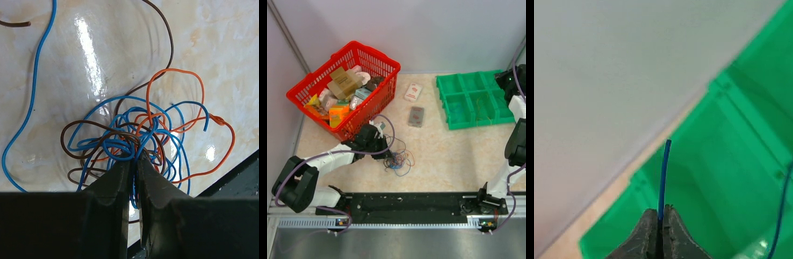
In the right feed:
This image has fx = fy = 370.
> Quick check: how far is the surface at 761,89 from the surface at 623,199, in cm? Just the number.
20
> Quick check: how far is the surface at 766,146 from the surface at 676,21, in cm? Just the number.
17
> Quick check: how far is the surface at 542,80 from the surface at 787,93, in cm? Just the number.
24
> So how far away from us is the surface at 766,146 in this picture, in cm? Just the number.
27
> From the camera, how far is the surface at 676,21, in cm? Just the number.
37
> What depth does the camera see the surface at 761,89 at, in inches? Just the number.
14
